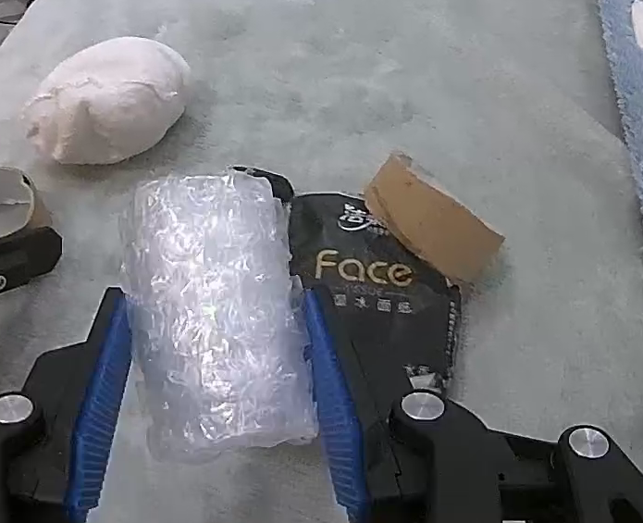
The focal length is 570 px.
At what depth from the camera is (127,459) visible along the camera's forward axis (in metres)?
0.16

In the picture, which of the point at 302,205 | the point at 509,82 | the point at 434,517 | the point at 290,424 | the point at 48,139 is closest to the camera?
the point at 434,517

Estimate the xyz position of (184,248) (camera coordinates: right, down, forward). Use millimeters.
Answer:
(-29, -3, 121)

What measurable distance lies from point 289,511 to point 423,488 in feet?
0.31

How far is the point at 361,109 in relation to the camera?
249 mm

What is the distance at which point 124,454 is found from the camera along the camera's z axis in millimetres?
163

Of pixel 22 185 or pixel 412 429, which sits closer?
pixel 412 429

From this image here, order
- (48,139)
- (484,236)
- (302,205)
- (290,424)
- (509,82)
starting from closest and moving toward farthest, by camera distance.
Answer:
(290,424) < (484,236) < (302,205) < (48,139) < (509,82)

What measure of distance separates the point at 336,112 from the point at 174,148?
0.244 feet

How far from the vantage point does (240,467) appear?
16.2cm

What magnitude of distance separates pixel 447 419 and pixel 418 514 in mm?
15

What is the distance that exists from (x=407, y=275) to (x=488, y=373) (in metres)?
0.04

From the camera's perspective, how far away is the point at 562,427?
0.544 feet

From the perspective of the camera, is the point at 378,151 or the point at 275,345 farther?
the point at 378,151

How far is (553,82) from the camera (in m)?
0.25

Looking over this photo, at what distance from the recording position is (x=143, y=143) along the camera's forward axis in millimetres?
229

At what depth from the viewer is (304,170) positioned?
0.23 metres

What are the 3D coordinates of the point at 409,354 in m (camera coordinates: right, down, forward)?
(0.026, 0.027, 0.163)

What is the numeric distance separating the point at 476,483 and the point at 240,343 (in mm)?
60

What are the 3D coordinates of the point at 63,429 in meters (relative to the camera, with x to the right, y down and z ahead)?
(-0.035, 0.025, 0.073)

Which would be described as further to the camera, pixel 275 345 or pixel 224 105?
pixel 224 105

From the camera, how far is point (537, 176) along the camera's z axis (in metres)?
0.22
